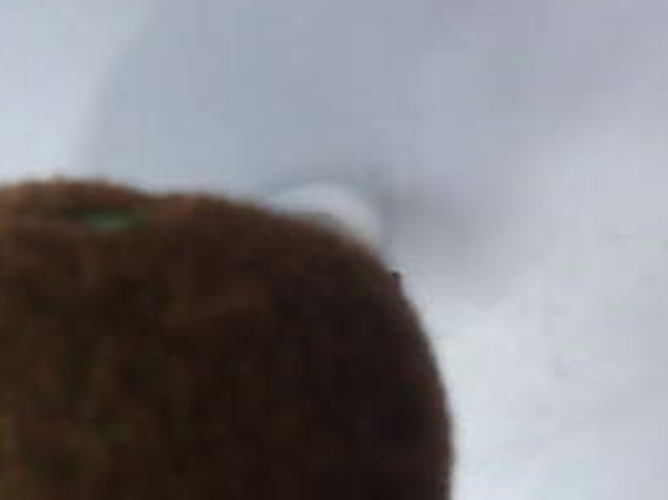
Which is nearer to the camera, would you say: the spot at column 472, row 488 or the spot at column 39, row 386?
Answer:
the spot at column 39, row 386
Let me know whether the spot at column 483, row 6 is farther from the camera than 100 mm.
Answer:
yep
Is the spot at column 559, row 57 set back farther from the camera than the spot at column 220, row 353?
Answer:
yep
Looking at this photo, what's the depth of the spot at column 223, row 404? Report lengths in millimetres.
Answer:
around 71 mm
